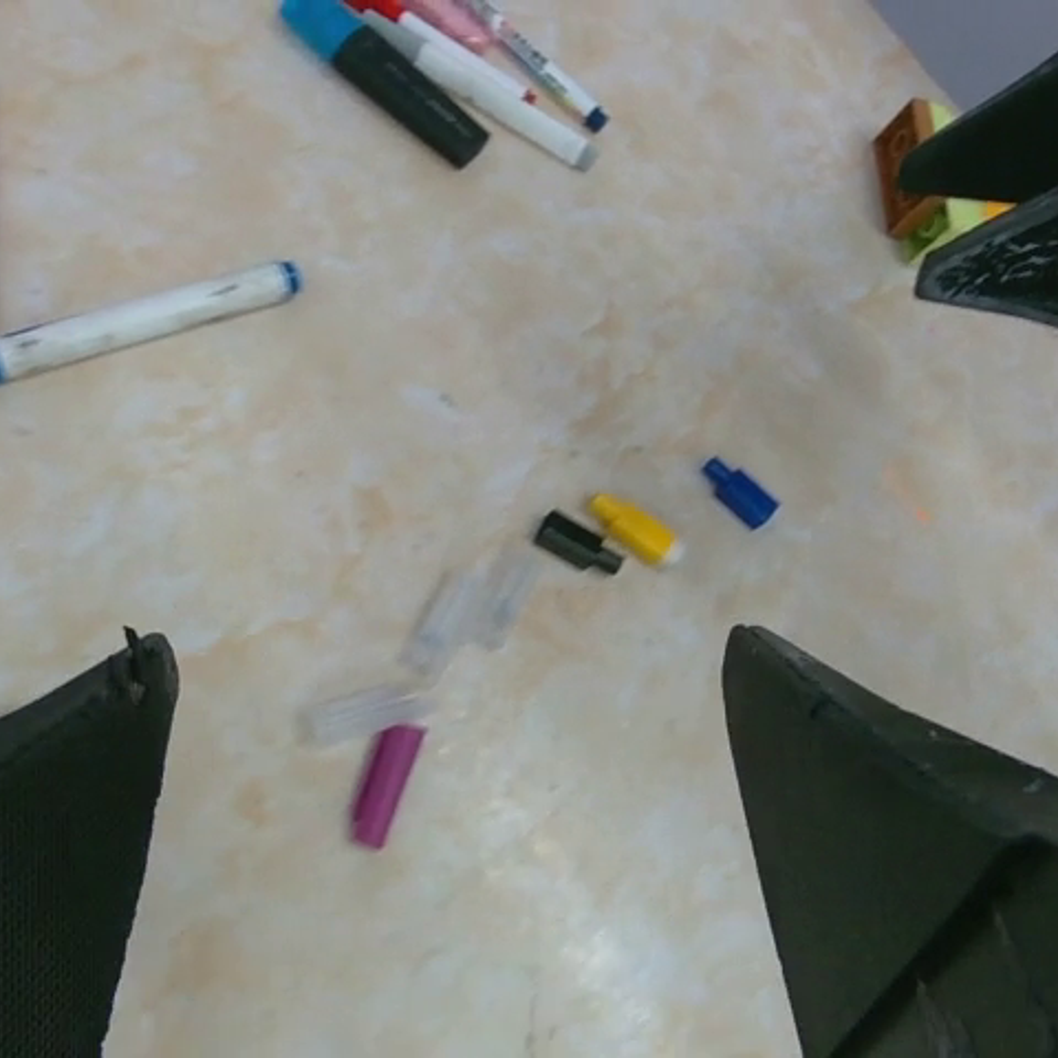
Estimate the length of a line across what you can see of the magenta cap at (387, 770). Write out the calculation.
Real size ≈ 3.9 cm
Edge pixels: (362, 842), (404, 726)
Apparent size = sqrt((404 - 362)^2 + (842 - 726)^2) = 123 px
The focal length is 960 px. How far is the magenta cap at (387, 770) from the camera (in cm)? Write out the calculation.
Depth = focal length * real size / apparent size = 960 * 3.9 / 123 = 30.4 cm
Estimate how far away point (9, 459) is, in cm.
32.7
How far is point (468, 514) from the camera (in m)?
0.366
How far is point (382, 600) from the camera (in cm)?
34.6
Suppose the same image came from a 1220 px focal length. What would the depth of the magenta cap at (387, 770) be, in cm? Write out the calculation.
Depth = focal length * real size / apparent size = 1220 * 3.9 / 123 = 38.7 cm
